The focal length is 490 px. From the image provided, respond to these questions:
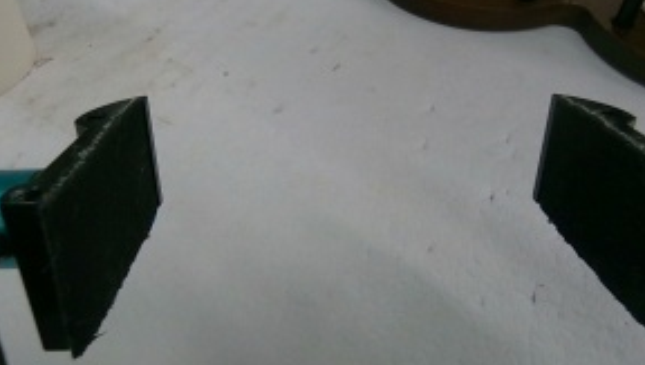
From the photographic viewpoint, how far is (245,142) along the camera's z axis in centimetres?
16.8

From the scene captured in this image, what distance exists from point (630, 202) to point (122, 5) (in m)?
0.228

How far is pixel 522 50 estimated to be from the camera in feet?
0.639

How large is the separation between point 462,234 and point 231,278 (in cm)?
6.6

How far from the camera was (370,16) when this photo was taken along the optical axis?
0.701ft

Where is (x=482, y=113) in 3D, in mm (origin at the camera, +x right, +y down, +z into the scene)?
(57, -25, 173)

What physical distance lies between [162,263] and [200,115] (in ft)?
0.200

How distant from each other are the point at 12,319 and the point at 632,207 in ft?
0.472

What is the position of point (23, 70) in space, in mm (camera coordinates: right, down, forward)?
(-124, -46, 195)

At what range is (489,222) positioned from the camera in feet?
0.471

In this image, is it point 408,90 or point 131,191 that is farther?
point 408,90

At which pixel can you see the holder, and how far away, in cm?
[619, 25], 18.5 cm

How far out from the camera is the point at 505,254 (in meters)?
0.137

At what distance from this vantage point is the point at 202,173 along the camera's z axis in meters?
0.159

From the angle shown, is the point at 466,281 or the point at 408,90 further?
the point at 408,90

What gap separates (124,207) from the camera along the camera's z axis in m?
0.089

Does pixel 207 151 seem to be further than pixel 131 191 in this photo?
Yes

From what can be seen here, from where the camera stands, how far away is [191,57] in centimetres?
20.0
